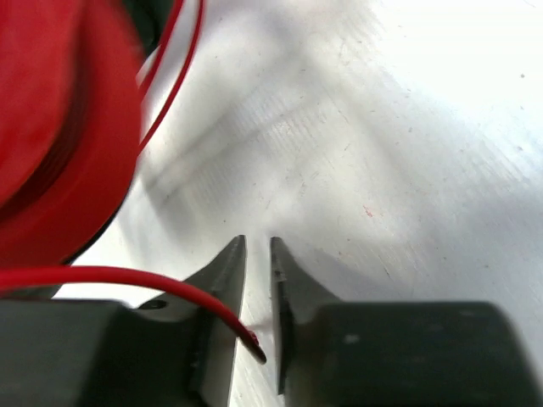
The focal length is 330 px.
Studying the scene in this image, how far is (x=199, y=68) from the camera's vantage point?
0.200 metres

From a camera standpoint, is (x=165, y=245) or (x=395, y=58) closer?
(x=395, y=58)

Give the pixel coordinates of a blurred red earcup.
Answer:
[59,127]

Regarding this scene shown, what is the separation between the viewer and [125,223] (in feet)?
0.798

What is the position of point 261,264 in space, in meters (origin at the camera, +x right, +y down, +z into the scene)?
(-0.005, 0.028, 0.166)

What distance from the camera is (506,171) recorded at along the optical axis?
10.6 cm

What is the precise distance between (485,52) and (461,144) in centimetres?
3.2

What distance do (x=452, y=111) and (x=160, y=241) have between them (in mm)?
178

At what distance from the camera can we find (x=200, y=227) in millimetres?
194

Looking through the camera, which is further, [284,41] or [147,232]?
[147,232]

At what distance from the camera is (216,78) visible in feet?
0.626

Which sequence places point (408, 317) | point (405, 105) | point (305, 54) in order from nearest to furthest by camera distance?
point (408, 317)
point (405, 105)
point (305, 54)

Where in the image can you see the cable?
[127,275]

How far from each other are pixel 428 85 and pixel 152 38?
0.478ft

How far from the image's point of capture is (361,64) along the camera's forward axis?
5.42 inches

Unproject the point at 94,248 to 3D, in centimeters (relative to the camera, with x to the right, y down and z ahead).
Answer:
(-14.5, 3.3, 26.9)

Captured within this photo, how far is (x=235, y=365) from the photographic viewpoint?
173 millimetres

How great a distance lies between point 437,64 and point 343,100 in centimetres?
3.8

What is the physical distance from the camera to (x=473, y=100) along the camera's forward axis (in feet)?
0.370
